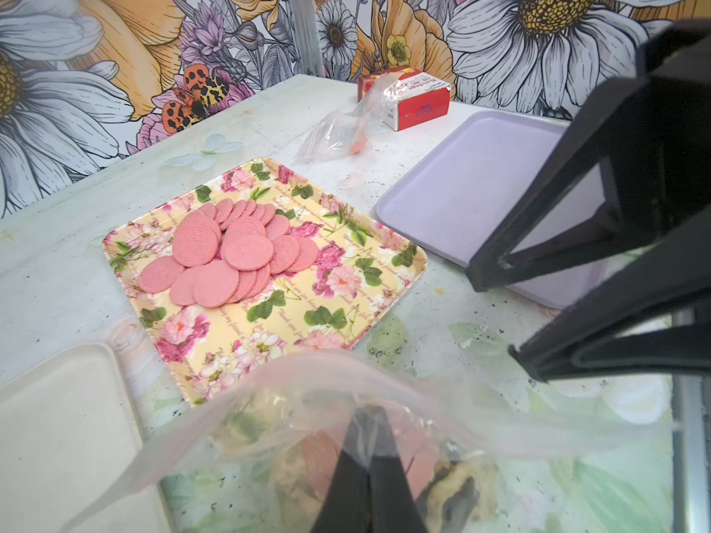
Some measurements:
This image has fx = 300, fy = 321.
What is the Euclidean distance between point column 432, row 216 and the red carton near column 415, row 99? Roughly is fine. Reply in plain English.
~23 centimetres

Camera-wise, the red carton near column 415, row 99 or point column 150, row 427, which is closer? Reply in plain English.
That would be point column 150, row 427.

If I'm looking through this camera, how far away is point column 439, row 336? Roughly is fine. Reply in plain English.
Estimated at 24 centimetres.

